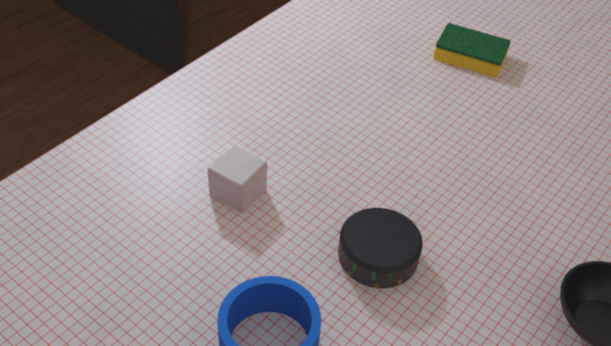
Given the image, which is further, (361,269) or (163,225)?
(163,225)

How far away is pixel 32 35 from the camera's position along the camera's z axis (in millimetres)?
2184

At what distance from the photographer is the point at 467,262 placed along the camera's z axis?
0.751 metres

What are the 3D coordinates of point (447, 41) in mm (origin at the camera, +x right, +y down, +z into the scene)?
(197, -182, 983)

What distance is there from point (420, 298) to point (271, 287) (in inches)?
6.16

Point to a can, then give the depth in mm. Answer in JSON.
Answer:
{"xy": [380, 247], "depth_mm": 715}

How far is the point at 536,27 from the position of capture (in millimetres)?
1066

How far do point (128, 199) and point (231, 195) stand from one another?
118 mm

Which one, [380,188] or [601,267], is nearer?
[601,267]

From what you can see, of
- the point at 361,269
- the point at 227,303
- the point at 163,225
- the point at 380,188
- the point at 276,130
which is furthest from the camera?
the point at 276,130

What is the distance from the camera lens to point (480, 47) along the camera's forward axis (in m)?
0.977

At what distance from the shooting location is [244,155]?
2.564 ft

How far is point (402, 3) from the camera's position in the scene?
1095 mm

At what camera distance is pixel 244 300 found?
0.667m

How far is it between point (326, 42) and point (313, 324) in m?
0.499

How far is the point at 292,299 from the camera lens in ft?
2.202

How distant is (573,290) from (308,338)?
281mm

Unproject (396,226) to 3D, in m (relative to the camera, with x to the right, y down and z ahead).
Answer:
(0.094, 0.055, 0.735)
